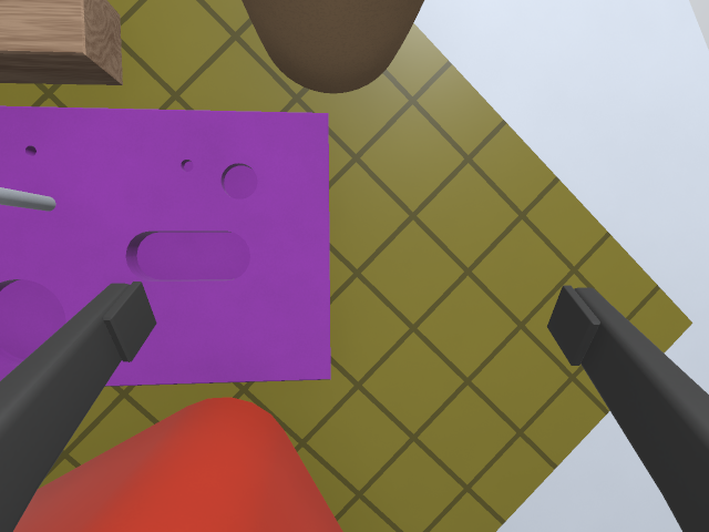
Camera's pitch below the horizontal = 85 deg
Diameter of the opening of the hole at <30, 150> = 0.5cm
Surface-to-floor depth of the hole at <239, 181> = 0.5cm
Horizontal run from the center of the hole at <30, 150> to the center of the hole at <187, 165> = 6.9cm
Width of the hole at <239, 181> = 1.7cm
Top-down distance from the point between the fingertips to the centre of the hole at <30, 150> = 15.1cm
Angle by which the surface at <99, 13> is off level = 90 deg
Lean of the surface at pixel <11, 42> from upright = 90 deg
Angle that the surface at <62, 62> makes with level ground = 90 deg
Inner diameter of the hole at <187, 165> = 0.6cm
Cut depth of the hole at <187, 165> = 0.4cm
